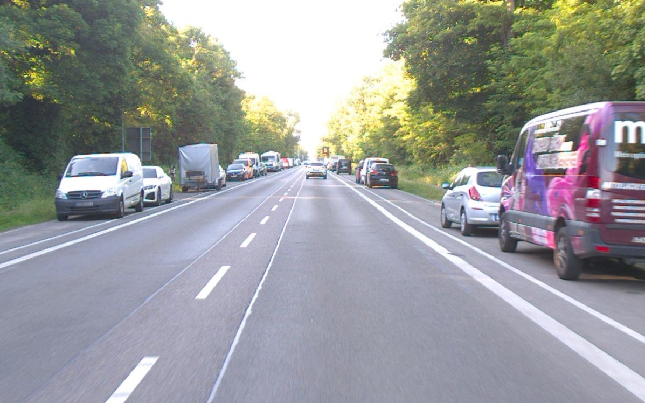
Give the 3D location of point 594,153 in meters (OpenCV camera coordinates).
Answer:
(3.47, -0.58, 11.06)

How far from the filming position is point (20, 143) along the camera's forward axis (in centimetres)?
4445

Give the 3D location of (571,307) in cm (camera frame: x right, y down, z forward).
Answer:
(273, 110, 955)

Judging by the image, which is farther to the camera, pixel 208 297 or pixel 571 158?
pixel 571 158

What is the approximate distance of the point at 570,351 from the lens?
7.27m

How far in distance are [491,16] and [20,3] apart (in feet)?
77.9

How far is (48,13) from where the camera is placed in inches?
1574

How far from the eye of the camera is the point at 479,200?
18.9 metres

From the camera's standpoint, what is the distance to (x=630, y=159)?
35.8 feet

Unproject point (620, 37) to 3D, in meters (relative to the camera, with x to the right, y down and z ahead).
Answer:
(9.81, -5.12, 28.30)

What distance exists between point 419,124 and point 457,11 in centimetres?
2842

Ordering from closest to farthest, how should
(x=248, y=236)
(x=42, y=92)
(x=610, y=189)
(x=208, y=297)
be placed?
(x=208, y=297) < (x=610, y=189) < (x=248, y=236) < (x=42, y=92)

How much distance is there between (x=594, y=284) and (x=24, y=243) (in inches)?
453

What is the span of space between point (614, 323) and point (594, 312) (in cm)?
63

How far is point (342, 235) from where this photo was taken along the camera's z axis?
18.6 metres

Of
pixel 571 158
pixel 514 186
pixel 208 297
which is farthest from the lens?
pixel 514 186

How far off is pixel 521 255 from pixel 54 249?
850 cm

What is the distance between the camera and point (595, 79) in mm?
28849

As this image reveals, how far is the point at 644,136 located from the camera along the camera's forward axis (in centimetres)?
1087

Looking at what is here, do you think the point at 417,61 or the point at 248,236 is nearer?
the point at 248,236

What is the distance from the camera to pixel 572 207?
11751 millimetres

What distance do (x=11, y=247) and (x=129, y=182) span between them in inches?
390
